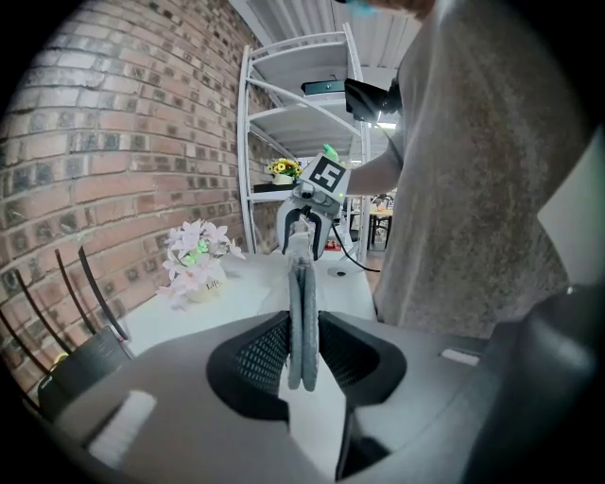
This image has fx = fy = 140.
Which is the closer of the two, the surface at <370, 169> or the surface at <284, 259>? The surface at <370, 169> sits closer.
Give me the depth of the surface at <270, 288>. Its depth is about 0.384 meters.
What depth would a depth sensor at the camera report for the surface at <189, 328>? I'd estimate 0.230 meters.
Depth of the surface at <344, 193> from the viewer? It's about 0.245 meters away.
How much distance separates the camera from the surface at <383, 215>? Looks like 2.279 meters.
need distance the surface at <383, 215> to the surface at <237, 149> 2.425 meters
